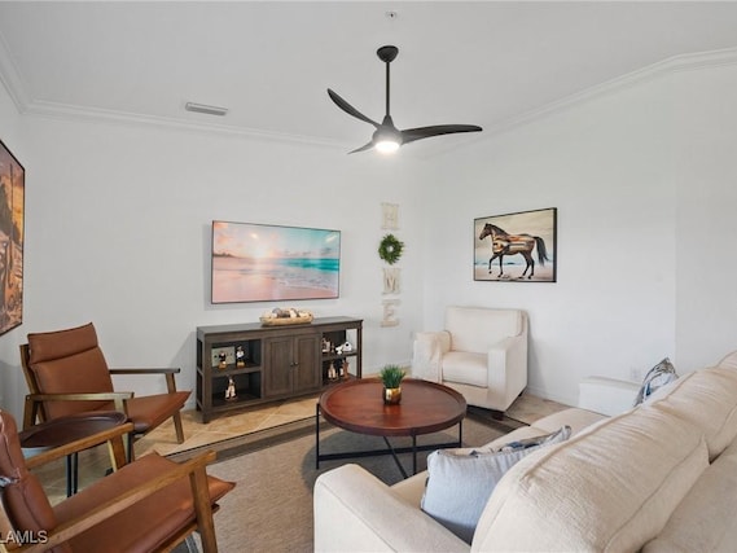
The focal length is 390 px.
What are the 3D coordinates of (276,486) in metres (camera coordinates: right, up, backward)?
(-0.54, -1.24, -2.29)

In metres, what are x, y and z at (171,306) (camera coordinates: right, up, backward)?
(-1.87, -0.28, -3.72)

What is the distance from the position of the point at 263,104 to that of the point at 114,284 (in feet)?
6.84

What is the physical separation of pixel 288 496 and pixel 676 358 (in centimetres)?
295

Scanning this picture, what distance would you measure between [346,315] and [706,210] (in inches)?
135

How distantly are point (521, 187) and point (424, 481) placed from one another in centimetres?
337

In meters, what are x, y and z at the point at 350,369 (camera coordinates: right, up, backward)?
(-0.21, -1.10, -4.59)

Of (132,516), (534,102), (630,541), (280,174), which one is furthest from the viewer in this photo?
(280,174)

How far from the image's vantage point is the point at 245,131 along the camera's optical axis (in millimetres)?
3969

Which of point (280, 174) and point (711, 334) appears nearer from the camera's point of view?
point (711, 334)

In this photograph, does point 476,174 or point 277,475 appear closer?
point 277,475

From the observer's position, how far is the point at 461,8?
7.25 feet

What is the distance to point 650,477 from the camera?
822 mm

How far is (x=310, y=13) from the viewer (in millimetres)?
2251

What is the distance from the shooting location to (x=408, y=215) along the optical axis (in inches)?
202

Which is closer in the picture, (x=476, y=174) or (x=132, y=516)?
(x=132, y=516)

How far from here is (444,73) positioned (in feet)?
9.60

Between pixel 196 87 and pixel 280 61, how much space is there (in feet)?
2.68

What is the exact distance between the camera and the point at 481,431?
306 centimetres

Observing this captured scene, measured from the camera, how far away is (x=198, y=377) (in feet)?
12.2

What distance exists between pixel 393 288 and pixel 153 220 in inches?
109

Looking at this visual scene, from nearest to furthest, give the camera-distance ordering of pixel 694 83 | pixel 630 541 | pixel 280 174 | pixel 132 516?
pixel 630 541 < pixel 132 516 < pixel 694 83 < pixel 280 174

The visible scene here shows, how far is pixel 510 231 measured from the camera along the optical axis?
4.10 meters
